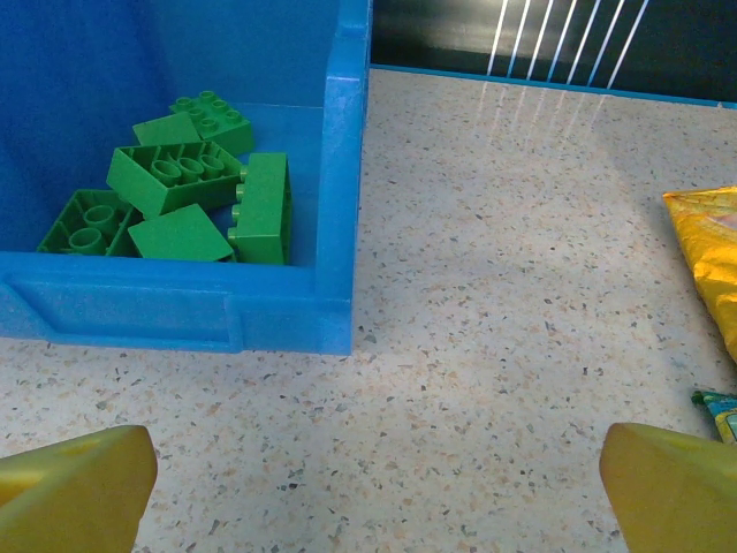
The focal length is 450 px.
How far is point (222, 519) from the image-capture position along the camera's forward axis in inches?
5.91

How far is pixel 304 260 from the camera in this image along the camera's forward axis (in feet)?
0.75

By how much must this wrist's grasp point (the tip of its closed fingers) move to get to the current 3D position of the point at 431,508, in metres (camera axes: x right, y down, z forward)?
(0.020, 0.044, 0.062)

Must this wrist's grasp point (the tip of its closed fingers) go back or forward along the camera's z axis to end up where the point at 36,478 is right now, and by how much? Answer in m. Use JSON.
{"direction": "back", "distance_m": 0.024}

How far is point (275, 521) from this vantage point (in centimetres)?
15.0

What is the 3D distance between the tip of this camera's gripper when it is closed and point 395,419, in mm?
87

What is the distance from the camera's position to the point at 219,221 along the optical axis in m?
0.24

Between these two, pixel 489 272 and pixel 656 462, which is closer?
pixel 656 462

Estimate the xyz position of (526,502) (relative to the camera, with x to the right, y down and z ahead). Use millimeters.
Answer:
(55, 78, 158)

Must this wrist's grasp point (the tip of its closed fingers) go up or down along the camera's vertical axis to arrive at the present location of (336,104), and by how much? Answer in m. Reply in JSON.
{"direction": "up", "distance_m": 0.084}

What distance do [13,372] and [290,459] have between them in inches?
4.75

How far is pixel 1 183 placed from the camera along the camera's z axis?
0.17 metres

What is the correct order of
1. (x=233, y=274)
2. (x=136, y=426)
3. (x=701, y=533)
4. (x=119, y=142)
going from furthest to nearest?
1. (x=119, y=142)
2. (x=233, y=274)
3. (x=136, y=426)
4. (x=701, y=533)

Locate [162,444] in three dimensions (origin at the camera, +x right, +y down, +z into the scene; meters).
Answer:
(-0.077, 0.060, 0.165)

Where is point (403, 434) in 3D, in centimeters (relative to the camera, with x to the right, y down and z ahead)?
(1.3, 5.9, 17.3)

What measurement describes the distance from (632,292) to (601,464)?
162 millimetres

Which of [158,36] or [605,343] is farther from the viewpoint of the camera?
[158,36]

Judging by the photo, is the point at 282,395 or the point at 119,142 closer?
the point at 282,395

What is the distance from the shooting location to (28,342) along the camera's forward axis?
0.627 ft

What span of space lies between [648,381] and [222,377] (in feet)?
0.59

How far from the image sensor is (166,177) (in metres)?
0.20

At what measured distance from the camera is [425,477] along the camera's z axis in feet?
0.53

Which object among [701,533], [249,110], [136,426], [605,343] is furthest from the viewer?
[249,110]

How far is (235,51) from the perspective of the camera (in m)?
0.29

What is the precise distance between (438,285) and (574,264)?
0.08 metres

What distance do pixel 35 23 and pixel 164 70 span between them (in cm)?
11.4

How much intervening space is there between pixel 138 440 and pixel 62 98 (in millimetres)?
191
